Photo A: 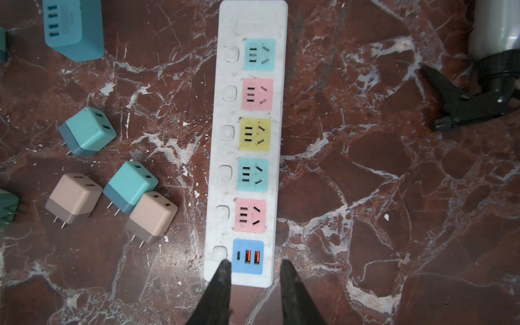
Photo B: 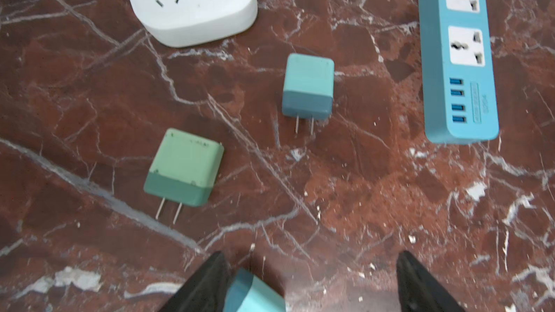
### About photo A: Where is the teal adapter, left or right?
left

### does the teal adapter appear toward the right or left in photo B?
right

